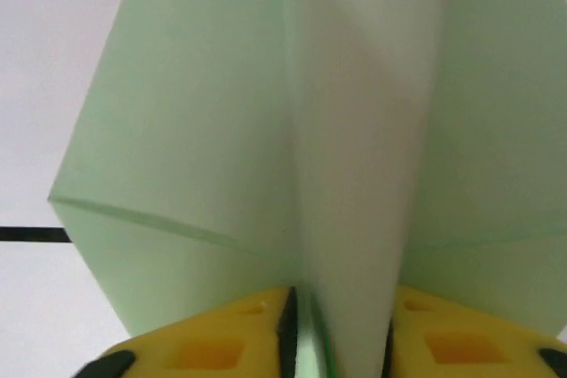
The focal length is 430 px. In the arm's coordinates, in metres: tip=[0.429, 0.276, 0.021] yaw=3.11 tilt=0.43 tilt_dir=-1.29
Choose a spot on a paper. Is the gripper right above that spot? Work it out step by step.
Paper: pixel (252, 153)
Where the gripper would land: (338, 292)
Offset right in the picture ≈ -0.023 m
Offset up in the picture ≈ 0.032 m
Picture right, in the arm's axes = (cos(yaw), sin(yaw)) = (cos(3.11), sin(3.11)) = (-1.000, 0.032)
Picture up, in the arm's axes = (-sin(yaw), cos(yaw)) = (-0.032, -1.000)
Move = offset right · picture right + offset up · picture up = -0.023 · (-1.000, 0.032) + 0.032 · (-0.032, -1.000) = (0.022, -0.033) m
Target = tip + move = (0.429, 0.276) + (0.022, -0.033) = (0.451, 0.243) m
Distance to move = √(0.022² + (-0.033)²) = 0.040 m
Lined up (within 0.02 m)? 0.040 ≥ 0.02, so no
